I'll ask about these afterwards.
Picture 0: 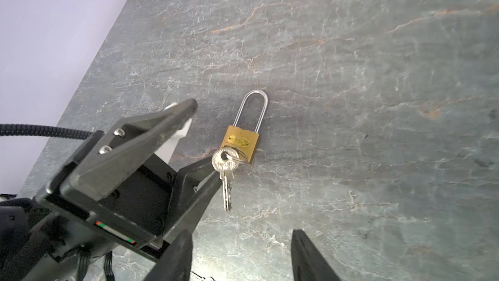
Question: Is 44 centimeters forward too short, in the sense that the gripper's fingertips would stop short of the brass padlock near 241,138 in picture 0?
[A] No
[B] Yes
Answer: A

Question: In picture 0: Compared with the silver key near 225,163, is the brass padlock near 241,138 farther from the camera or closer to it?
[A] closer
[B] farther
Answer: B

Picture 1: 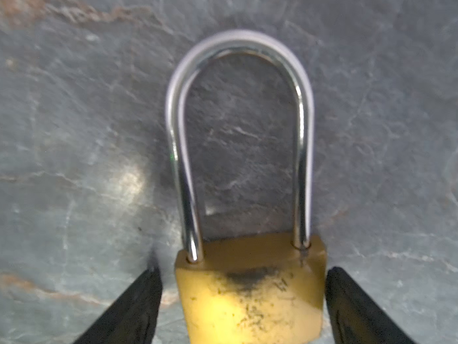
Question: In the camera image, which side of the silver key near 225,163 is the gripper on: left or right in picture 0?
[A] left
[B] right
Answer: B

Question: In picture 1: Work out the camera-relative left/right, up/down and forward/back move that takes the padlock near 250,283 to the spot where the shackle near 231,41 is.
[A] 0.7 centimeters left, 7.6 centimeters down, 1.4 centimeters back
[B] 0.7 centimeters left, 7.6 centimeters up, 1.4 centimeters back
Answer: B

